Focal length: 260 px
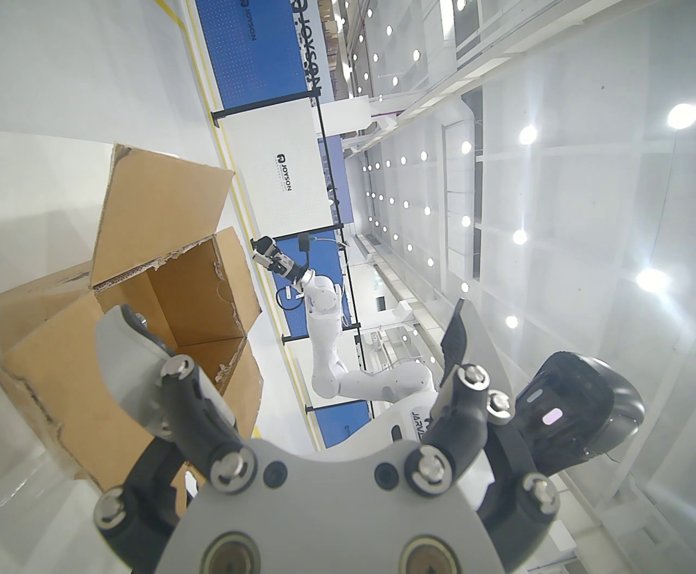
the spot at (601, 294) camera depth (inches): 154.4
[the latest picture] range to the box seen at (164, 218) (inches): 10.5
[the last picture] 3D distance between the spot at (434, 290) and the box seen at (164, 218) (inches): 323.9
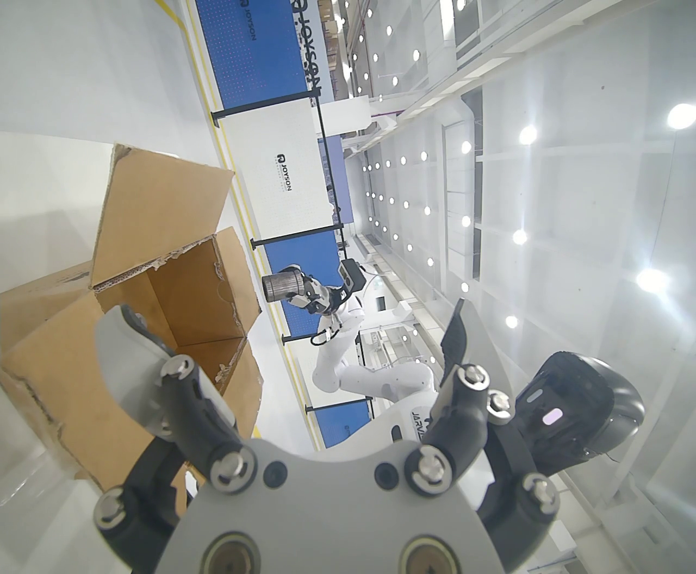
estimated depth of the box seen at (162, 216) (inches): 10.3
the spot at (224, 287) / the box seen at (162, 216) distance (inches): 10.6
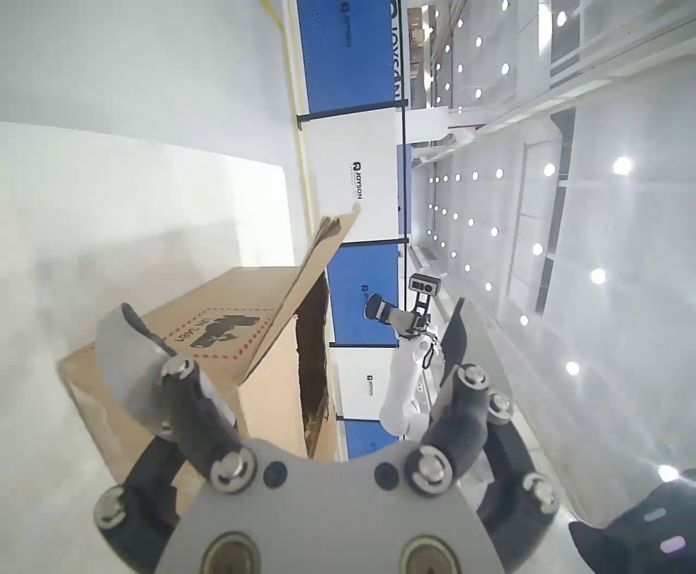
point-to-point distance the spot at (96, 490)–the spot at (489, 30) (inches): 335.0
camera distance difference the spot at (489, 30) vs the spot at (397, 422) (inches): 173.9
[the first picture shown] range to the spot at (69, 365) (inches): 8.4
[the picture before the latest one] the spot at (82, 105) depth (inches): 40.1
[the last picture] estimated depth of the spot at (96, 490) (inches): 8.4
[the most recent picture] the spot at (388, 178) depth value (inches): 109.3
